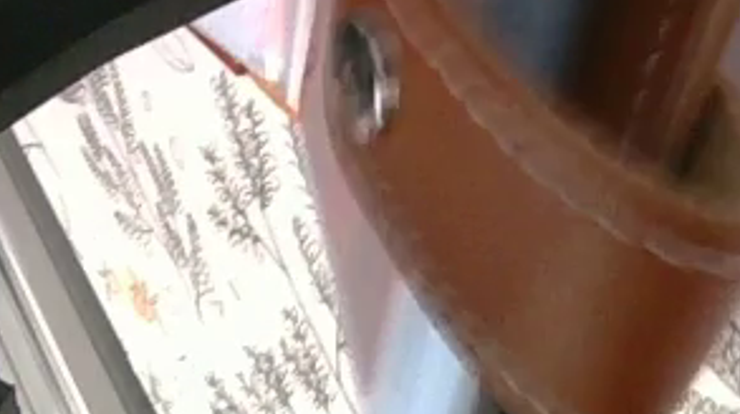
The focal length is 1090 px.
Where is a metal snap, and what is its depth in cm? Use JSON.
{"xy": [364, 76], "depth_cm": 10.6}
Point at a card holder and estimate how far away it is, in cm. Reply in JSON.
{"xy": [572, 213], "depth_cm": 7.7}
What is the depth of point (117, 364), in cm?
27.4
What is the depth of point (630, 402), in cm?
7.7
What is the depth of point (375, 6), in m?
0.105
